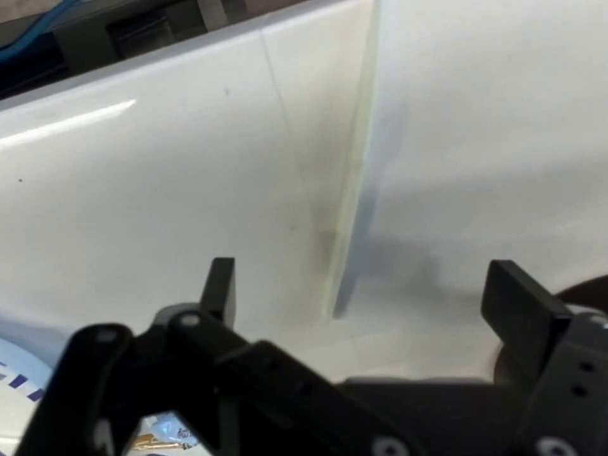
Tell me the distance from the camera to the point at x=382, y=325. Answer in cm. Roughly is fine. ~24 centimetres
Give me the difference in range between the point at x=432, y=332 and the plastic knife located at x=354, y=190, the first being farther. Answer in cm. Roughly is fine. ~4 centimetres
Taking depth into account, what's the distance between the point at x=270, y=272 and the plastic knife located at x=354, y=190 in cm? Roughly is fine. ~6 centimetres
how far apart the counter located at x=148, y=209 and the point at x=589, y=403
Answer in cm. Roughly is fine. ~17 centimetres
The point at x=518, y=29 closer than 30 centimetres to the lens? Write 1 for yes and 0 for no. 1
